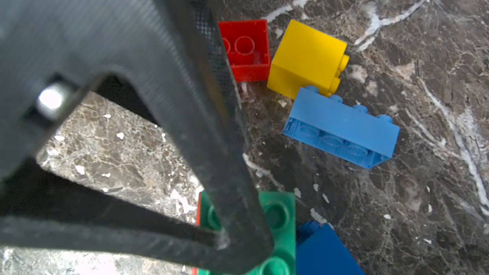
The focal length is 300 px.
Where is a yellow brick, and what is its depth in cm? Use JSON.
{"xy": [309, 62], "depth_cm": 18.2}
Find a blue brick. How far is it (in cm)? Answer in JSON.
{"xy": [333, 126], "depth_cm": 17.5}
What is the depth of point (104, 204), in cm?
7.1
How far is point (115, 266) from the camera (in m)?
0.189
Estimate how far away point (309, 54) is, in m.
0.183
